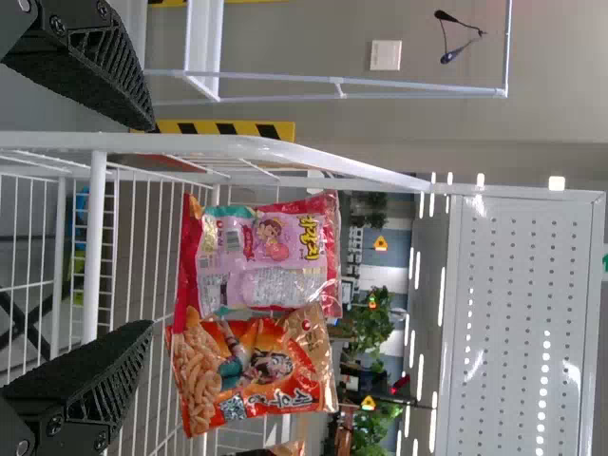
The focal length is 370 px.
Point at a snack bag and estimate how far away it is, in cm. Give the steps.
Pixel: (252, 368)
Edge pixels: (174, 374), (330, 347)
Size in the image = √((330 - 174)² + (374 - 347)²) = 158 px
True size ≈ 20.3 cm
Depth = focal length × true size / size in the image = 370 × 20.3 / 158 = 47.5 cm
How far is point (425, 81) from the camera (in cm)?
147.8
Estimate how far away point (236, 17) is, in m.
1.64
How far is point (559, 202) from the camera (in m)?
0.48
